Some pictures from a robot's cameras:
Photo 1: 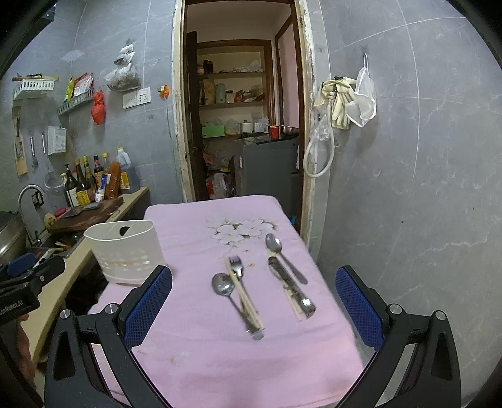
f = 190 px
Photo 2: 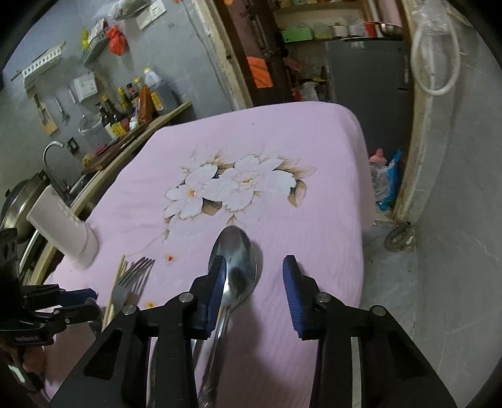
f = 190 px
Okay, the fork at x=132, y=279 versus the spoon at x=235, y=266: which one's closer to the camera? the spoon
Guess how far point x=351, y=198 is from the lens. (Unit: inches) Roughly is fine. 6 inches
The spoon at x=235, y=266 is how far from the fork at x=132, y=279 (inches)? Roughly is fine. 4 inches
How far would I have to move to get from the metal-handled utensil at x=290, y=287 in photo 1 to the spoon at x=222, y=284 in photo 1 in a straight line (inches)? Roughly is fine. 5 inches
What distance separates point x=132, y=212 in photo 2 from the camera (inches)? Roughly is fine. 10 inches
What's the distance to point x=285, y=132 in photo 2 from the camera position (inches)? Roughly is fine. 10 inches
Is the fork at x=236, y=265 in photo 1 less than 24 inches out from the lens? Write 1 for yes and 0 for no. 1
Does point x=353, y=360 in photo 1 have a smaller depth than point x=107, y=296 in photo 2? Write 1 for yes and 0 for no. 0
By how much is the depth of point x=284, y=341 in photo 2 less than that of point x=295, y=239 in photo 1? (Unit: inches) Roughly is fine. 15 inches
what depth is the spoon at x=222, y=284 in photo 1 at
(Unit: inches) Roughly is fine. 14 inches
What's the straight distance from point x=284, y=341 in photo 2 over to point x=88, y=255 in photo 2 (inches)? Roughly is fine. 12 inches
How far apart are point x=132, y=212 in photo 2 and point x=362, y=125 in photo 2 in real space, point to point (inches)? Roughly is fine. 44 inches
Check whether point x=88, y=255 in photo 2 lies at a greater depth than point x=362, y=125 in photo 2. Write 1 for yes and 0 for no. 0
